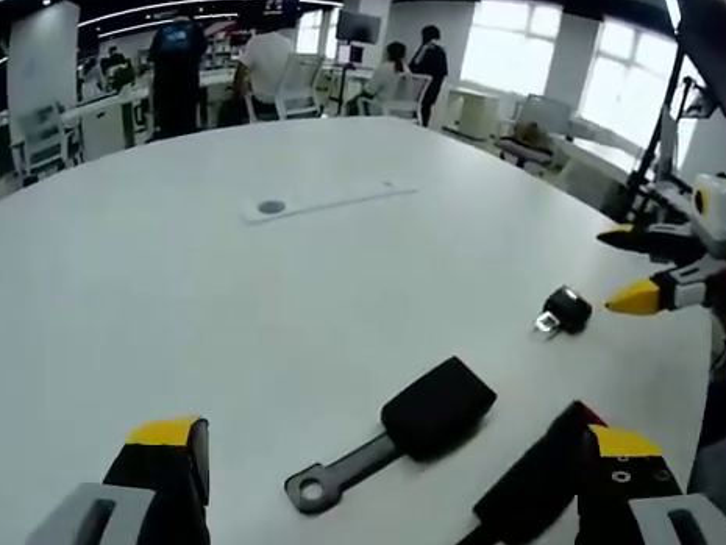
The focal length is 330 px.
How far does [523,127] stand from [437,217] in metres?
2.579

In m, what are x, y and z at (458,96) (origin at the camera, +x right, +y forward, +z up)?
(1.235, 3.833, 2.368)

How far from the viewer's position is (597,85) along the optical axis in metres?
3.328

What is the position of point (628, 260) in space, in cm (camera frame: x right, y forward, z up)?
(50.1, 47.9, 2.3)

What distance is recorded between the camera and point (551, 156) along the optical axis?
2.183 meters

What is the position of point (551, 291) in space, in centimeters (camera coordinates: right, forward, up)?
(24.0, 37.2, -2.5)

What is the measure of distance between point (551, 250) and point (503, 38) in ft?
18.542

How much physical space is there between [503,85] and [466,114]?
1.448 metres

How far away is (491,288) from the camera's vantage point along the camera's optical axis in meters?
0.364

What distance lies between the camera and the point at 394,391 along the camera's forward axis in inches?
9.68

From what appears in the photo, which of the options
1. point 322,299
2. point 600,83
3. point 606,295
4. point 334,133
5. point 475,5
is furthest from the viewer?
point 475,5

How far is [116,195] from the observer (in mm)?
452

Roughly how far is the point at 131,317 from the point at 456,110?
4.542 meters

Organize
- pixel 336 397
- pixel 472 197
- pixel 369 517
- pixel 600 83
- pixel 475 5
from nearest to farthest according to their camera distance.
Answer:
pixel 369 517, pixel 336 397, pixel 472 197, pixel 600 83, pixel 475 5

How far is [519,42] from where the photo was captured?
12.903ft

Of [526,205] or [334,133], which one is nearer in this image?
[526,205]

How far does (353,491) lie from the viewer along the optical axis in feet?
0.587

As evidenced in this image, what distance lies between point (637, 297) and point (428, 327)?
20.6 centimetres

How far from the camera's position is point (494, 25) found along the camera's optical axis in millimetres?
4109

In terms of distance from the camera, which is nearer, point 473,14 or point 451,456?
point 451,456

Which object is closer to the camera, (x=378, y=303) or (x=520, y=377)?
(x=520, y=377)

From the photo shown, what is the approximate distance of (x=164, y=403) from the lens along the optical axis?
206 millimetres

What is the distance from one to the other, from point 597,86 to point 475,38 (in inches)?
90.18
